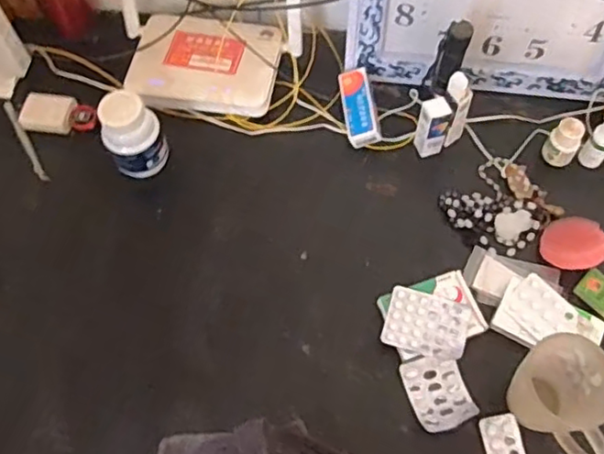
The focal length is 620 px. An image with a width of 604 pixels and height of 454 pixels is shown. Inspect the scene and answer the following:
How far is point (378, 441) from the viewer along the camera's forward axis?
0.664 m

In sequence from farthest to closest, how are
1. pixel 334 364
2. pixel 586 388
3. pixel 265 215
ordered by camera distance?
pixel 265 215, pixel 334 364, pixel 586 388

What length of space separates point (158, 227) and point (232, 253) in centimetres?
9.6

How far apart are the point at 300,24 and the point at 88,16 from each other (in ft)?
1.043

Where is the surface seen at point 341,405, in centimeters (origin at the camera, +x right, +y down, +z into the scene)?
(4.2, 18.4, 67.6)

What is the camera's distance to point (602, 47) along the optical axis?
76.5cm

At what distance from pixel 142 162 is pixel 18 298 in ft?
0.674

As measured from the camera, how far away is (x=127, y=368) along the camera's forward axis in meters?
0.700

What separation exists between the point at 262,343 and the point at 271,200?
17.7 centimetres

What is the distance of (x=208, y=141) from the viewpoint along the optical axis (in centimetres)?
81.2

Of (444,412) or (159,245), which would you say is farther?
(159,245)

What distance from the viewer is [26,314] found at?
0.732m

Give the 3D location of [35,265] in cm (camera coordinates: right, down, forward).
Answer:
(-31.1, 4.2, 75.4)

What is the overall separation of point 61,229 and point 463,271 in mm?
483

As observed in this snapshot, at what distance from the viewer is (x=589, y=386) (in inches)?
23.78

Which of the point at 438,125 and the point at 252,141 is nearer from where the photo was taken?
the point at 438,125

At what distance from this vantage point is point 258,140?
0.813 meters

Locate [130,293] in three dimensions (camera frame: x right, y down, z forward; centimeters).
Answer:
(-19.5, 7.3, 73.5)

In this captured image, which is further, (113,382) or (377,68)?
(377,68)

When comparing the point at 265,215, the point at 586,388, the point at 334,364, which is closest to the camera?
the point at 586,388

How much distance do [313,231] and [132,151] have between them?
237 millimetres

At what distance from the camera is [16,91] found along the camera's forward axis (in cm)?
86.6

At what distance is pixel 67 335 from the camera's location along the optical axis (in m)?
0.718
